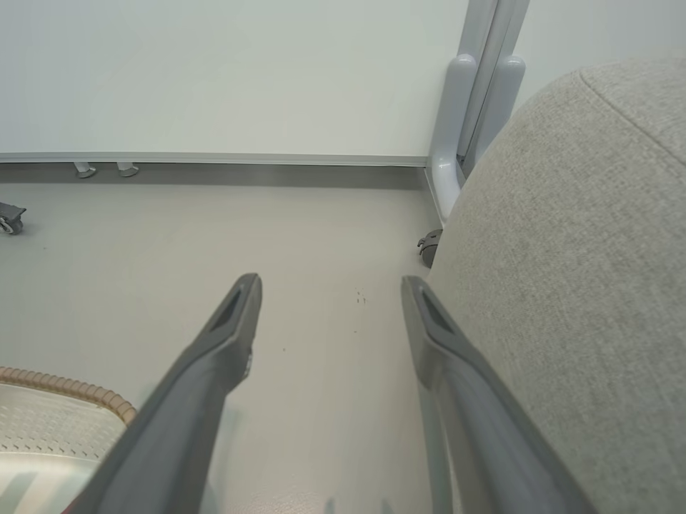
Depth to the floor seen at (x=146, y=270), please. Approximately 50.0 cm.
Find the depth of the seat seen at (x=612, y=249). Approximately 13.6 cm.
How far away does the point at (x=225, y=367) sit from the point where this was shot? Roughly 8.0 cm.
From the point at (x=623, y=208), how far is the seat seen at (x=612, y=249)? Roughly 1.8 cm.
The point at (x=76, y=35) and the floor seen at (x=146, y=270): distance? The distance is about 34.6 cm.
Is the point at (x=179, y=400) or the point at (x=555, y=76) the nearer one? The point at (x=179, y=400) sits closer.
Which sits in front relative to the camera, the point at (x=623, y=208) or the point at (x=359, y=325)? Looks like the point at (x=623, y=208).
